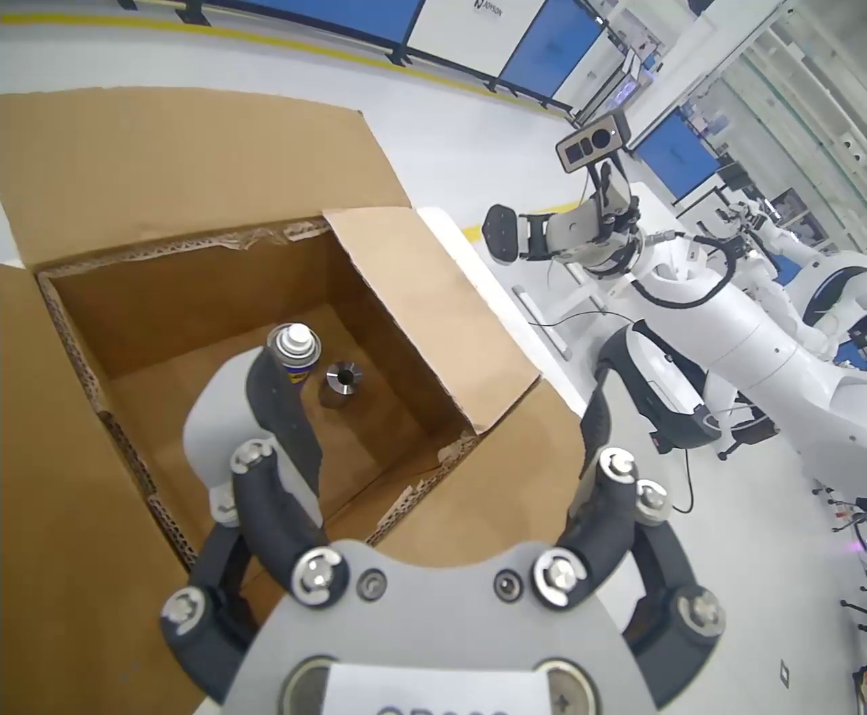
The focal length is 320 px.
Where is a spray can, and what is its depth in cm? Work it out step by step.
Location: (293, 343)
Opposite edges: (281, 325), (312, 369)
Size in pixels = √((312 − 281)² + (369 − 325)²) = 54 px
Actual size ≈ 4.5 cm
Distance = focal length × actual size ÷ size in pixels = 320 × 4.5 ÷ 54 = 26.7 cm
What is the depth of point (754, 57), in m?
4.066
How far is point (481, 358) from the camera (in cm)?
29.8
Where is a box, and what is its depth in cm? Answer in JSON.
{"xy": [176, 224], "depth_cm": 20.4}
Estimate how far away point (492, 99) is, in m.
3.200
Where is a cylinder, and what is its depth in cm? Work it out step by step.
Location: (341, 380)
Opposite edges: (332, 408), (347, 362)
Size in pixels = √((347 − 332)² + (408 − 362)²) = 48 px
Actual size ≈ 5.3 cm
Distance = focal length × actual size ÷ size in pixels = 320 × 5.3 ÷ 48 = 35.3 cm
